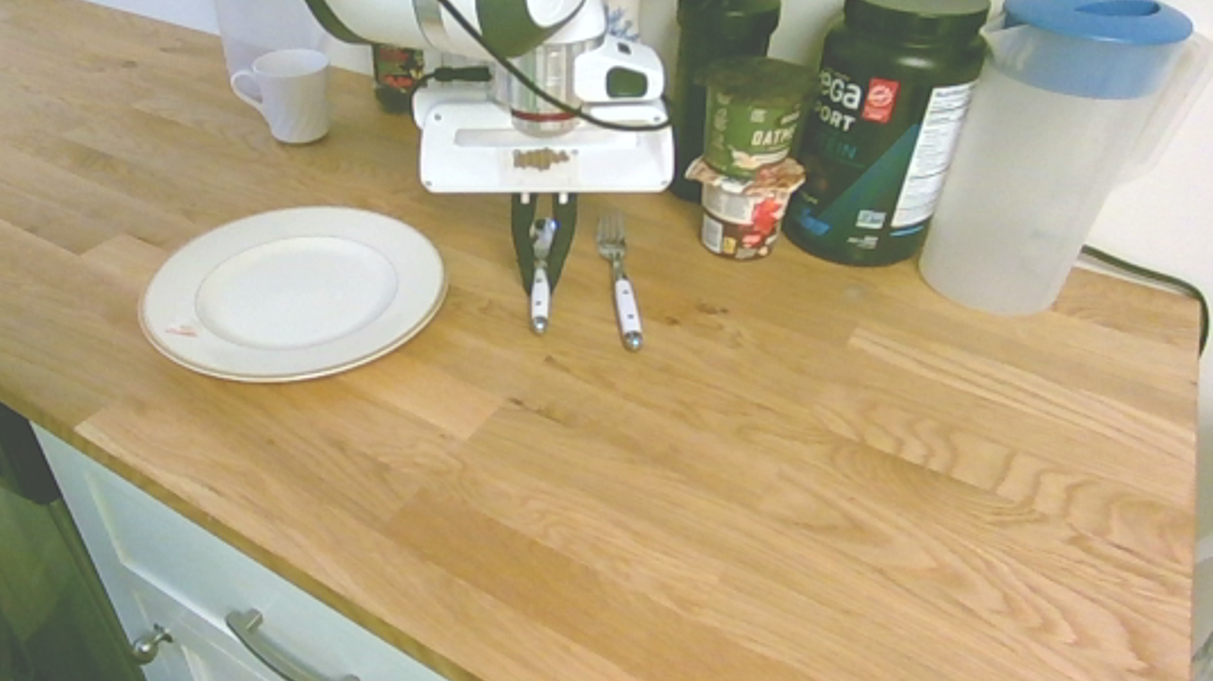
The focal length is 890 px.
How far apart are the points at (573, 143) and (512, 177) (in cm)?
5.4
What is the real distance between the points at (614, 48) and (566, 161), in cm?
8.9
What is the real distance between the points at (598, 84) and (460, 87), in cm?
10.8
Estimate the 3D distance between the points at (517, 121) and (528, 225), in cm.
9.3
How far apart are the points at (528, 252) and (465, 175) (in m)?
0.087
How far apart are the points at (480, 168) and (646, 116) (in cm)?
13.2
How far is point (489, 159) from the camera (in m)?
0.688
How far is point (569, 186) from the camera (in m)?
0.696
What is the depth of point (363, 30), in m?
0.580
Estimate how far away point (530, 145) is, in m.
0.680
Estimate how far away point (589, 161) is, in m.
0.682
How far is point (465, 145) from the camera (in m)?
0.684
